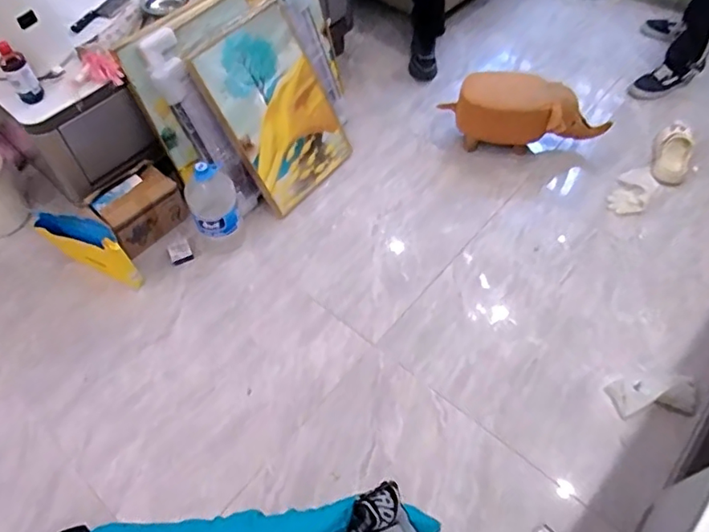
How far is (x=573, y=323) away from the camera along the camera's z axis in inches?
65.66

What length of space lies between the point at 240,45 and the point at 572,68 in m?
1.54

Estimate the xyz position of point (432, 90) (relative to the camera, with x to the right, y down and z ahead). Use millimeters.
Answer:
(317, -722, 2248)

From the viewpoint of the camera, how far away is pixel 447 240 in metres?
1.84

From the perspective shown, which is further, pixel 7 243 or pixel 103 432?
pixel 7 243

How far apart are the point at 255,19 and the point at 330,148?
1.630ft

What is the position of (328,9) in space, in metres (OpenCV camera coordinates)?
(-0.108, -1.037, 2.171)

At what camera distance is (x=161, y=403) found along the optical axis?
1.51 meters

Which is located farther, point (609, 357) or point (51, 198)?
point (51, 198)

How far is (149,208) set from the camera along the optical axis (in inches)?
67.53

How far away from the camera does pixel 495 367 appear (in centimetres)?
157.6

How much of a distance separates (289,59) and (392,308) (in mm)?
900

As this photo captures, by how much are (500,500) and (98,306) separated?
1.29 meters

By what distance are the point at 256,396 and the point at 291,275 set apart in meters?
0.41

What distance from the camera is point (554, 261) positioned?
71.24 inches

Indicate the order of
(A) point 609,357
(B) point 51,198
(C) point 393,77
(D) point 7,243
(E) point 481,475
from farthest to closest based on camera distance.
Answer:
(C) point 393,77
(B) point 51,198
(D) point 7,243
(A) point 609,357
(E) point 481,475

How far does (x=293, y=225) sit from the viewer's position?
187.4cm

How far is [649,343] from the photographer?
5.258ft

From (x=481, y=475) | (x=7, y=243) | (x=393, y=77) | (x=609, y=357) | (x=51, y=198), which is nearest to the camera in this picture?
(x=481, y=475)

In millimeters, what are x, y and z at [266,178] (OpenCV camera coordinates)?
(-299, -295, 1812)

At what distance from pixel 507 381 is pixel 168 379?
0.94 metres

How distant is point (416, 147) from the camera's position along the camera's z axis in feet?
6.86

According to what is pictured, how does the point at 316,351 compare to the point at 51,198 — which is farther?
the point at 51,198
